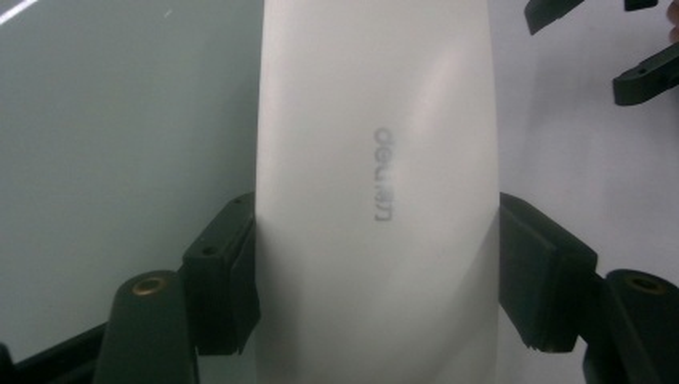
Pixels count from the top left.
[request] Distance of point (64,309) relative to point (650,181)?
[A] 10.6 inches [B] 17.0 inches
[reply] [B] 17.0 inches
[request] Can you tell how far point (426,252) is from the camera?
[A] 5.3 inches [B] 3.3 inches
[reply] [B] 3.3 inches
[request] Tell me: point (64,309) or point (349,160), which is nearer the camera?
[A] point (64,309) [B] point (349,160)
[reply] [B] point (349,160)
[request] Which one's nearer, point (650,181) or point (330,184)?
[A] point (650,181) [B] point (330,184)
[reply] [B] point (330,184)
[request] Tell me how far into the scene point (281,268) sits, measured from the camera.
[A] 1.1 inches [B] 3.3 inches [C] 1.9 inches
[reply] [B] 3.3 inches
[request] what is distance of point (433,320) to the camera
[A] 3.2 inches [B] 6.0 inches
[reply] [A] 3.2 inches
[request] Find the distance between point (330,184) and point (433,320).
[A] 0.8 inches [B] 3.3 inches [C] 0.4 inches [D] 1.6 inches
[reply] [D] 1.6 inches
